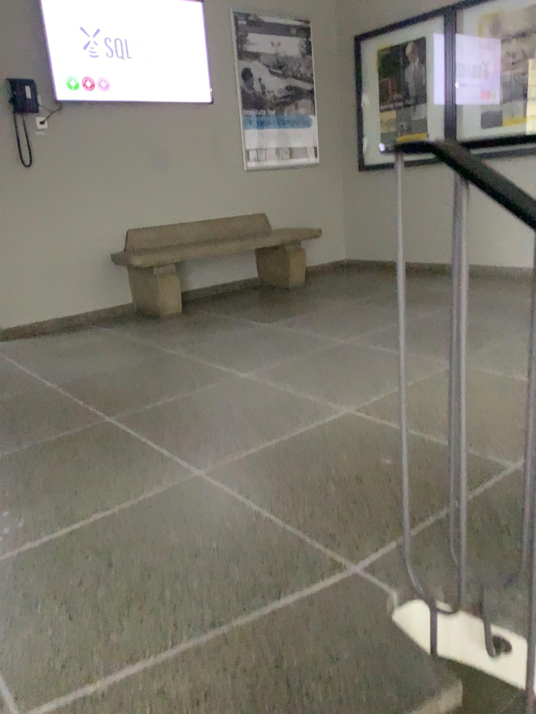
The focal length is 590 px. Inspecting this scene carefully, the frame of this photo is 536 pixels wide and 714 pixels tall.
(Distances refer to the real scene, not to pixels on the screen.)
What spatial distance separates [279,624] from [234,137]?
4.36 meters

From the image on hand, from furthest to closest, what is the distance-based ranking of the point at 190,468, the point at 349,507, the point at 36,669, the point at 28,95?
the point at 28,95
the point at 190,468
the point at 349,507
the point at 36,669

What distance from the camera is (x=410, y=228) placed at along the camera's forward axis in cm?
500

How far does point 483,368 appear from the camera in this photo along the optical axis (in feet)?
8.80

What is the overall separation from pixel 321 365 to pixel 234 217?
7.93 feet

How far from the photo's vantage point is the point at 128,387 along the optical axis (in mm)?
2814

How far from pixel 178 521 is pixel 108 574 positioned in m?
0.26

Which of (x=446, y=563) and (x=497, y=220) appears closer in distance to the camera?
(x=446, y=563)

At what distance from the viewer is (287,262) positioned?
15.7ft

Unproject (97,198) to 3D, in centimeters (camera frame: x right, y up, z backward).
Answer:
(-121, 108, -425)

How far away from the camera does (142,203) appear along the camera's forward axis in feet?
14.7

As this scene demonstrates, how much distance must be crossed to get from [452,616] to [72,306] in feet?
11.7

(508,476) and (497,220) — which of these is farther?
(497,220)

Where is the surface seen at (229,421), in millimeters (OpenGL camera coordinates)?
(-149, -283, -2328)

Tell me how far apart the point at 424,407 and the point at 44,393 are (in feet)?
5.72

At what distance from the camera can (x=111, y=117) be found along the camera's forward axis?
4203 millimetres

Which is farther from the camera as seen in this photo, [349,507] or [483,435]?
[483,435]

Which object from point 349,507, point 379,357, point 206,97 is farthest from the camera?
point 206,97

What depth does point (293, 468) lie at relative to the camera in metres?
1.90

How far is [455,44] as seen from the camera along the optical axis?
4504 millimetres

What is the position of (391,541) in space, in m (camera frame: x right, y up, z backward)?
(0.31, -0.48, -1.47)

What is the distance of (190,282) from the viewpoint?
191 inches

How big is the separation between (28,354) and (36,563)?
2267mm
